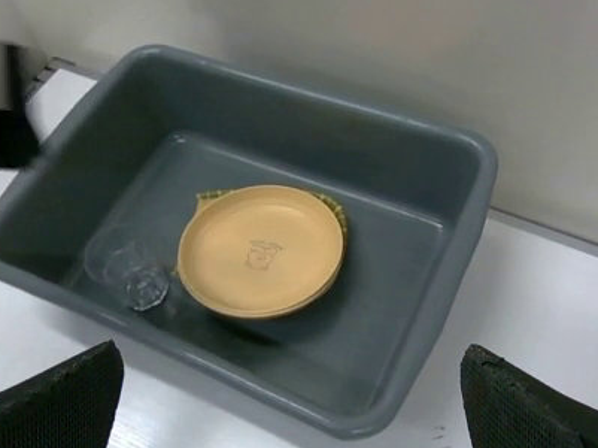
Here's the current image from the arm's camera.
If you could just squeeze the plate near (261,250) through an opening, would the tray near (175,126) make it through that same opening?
No.
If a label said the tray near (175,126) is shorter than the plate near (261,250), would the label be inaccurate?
Yes.
